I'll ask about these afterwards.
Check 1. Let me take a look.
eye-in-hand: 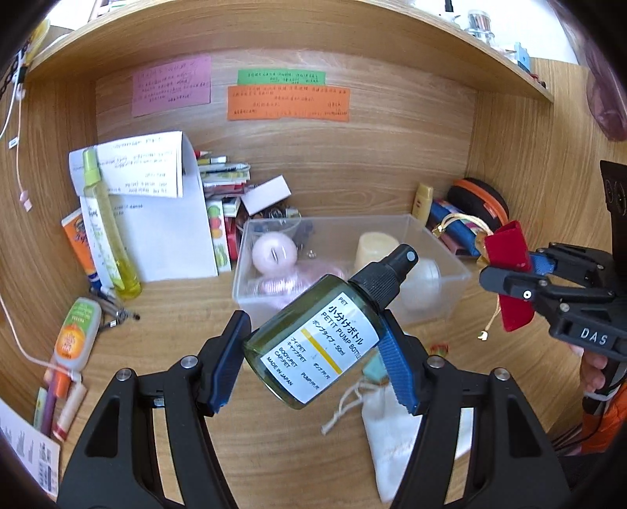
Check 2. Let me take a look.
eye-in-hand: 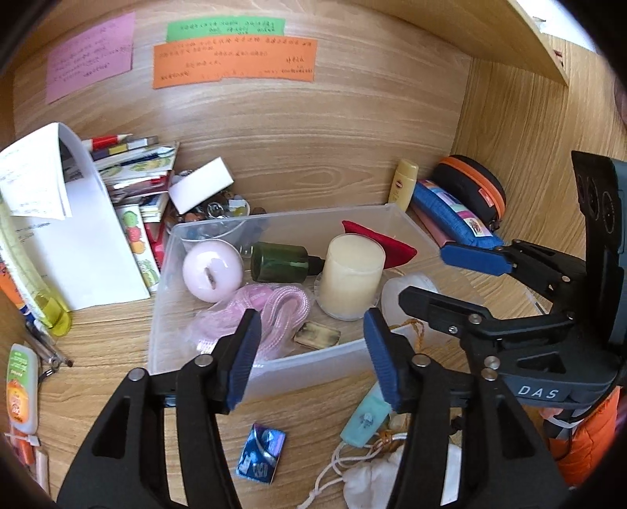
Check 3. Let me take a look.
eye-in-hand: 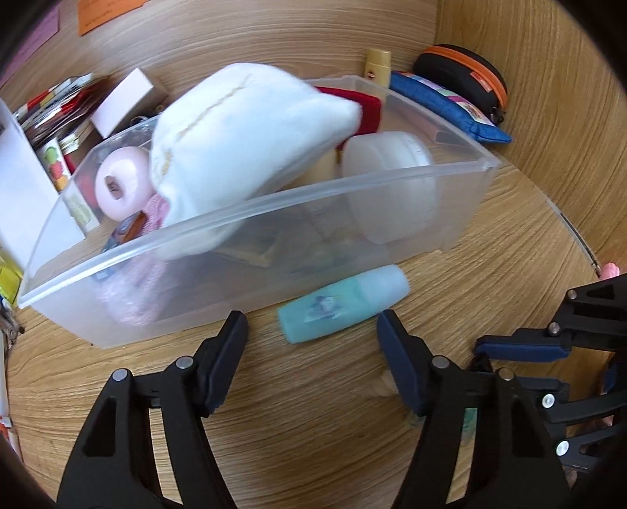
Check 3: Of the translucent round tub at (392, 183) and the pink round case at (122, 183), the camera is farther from the pink round case.
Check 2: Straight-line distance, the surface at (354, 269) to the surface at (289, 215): 9 cm.
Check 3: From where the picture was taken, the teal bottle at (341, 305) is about 12 cm away.
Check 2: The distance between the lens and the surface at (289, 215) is 25 cm.
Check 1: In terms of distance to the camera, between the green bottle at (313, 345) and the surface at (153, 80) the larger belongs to the surface at (153, 80).
